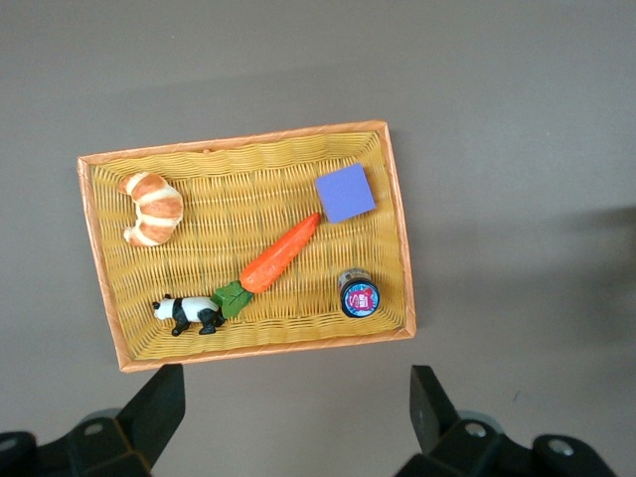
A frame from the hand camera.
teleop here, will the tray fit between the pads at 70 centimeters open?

Yes

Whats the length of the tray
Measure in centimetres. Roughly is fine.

About 40 centimeters

